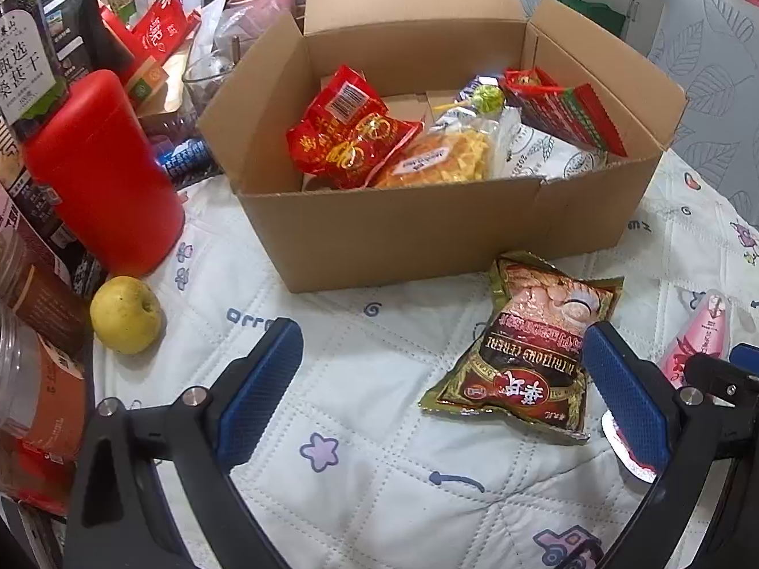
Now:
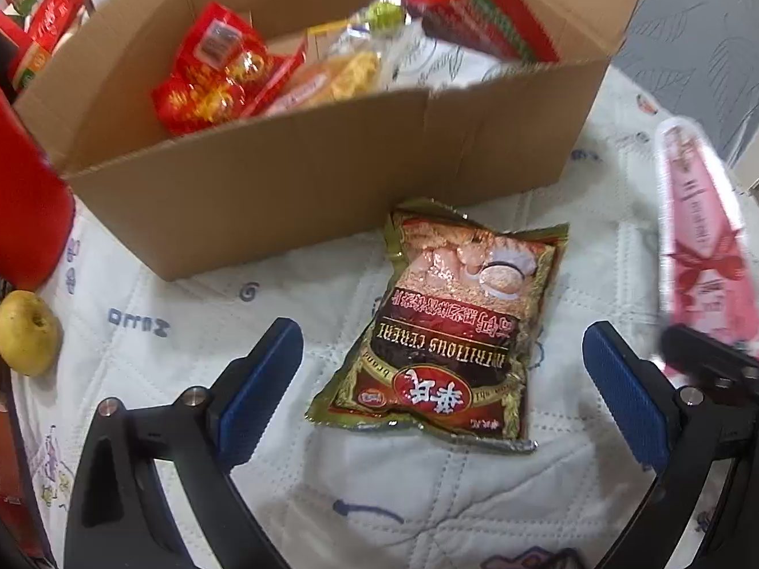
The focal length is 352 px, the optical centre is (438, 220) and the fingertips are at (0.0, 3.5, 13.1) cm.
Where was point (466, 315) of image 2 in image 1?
[551, 334]
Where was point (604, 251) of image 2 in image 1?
[648, 302]
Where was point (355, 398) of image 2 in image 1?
[461, 392]
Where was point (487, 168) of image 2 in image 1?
[567, 232]
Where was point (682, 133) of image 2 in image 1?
[719, 207]
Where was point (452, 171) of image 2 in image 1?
[543, 234]
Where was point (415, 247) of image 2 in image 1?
[518, 285]
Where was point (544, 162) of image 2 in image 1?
[608, 229]
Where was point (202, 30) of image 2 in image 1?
[335, 89]
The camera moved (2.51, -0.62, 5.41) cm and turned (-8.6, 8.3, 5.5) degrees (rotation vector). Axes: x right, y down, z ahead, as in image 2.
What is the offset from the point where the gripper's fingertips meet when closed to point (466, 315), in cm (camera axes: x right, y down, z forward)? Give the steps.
In image 1: (551, 334)
Lens distortion: too large to triangulate
Depth ≈ 11.5 cm
Right of the camera = (x − centre x) × depth ÷ focal length = (466 − 438) × 11.5 ÷ 352 = 0.9 cm
Down from the camera = (y − centre y) × depth ÷ focal length = (315 − 220) × 11.5 ÷ 352 = 3.1 cm
From the fingertips = (right, down, depth) − fingertips = (0.9, 3.1, 11.5) − (0.0, 3.5, 13.1) = (0.9, -0.4, -1.6) cm
Would the fingertips close on that exact spot? yes
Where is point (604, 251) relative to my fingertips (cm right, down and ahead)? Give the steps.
In image 1: (648, 302)
Lens distortion: too large to triangulate
Depth ≈ 17.2 cm
Right of the camera ≈ 8.8 cm
Down from the camera ≈ 1.7 cm
From the fingertips = (right, down, depth) − fingertips = (8.8, 1.7, 17.2) − (0.0, 3.5, 13.1) = (8.8, -1.8, 4.1) cm
Would the fingertips close on that exact spot? no
